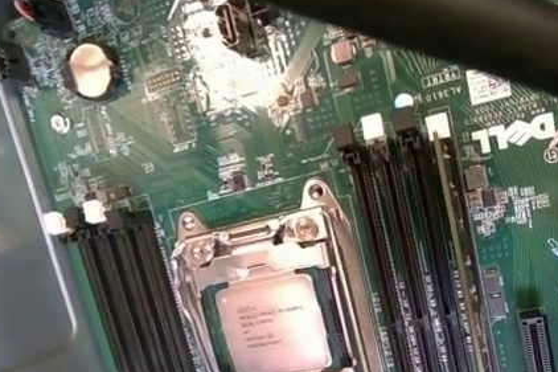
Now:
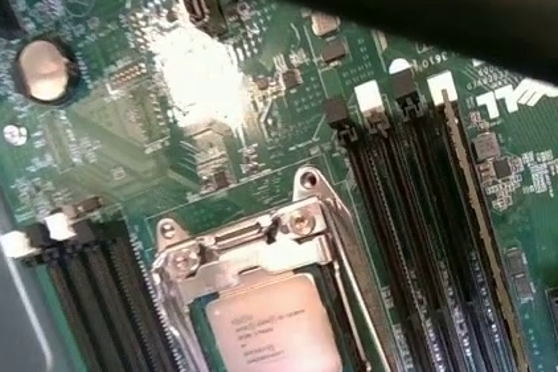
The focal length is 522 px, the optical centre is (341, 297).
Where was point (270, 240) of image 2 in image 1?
[277, 241]
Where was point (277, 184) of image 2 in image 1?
[288, 192]
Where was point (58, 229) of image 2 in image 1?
[93, 214]
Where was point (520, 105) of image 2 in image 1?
[510, 143]
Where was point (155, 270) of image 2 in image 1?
[174, 257]
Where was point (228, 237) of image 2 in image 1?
[240, 235]
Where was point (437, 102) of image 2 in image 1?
[430, 139]
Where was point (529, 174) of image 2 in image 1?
[512, 206]
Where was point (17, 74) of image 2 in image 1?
[67, 71]
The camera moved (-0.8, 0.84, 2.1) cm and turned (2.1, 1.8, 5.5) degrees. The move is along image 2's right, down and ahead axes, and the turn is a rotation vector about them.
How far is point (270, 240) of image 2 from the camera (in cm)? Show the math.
Match in image 1: (277, 241)
Lens distortion: small
Without the rotation = (277, 241) rotated by (-2.1, -1.8, -5.5) degrees = (256, 267)
Disparity in y = 267 - 240 = 27 px
Pixels from centre = 267 - 297 = -30 px
Depth = (focal length * move down - pixels from centre * move ahead) / disparity = (522 * 0.84 - (-30) * 2.1) / 27 = (438.48 - (-63)) / 27 = 501.48 / 27 = 18.6 cm
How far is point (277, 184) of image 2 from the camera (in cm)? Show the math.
Match in image 1: (288, 192)
Lens distortion: small
Without the rotation = (288, 192) rotated by (-2.1, -1.8, -5.5) degrees = (263, 218)
Disparity in y = 218 - 184 = 34 px
Pixels from centre = 218 - 297 = -79 px
Depth = (focal length * move down - pixels from centre * move ahead) / disparity = (522 * 0.84 - (-79) * 2.1) / 34 = (438.48 - (-165.9)) / 34 = 604.38 / 34 = 17.8 cm
